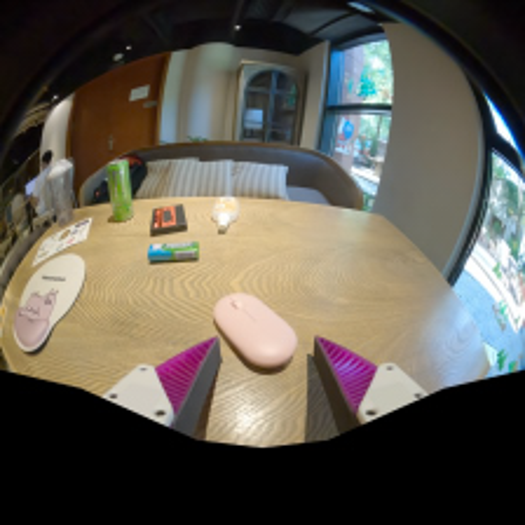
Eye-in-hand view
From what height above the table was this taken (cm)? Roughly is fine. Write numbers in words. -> twenty centimetres
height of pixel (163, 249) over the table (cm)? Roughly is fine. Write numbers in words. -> two centimetres
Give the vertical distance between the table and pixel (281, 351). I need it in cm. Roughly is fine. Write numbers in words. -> two centimetres
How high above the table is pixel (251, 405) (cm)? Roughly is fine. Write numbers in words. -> zero centimetres
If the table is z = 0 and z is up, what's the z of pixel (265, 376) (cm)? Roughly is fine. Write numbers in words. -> zero centimetres
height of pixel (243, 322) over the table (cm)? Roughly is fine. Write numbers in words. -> two centimetres
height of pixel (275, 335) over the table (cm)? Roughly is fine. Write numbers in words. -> two centimetres
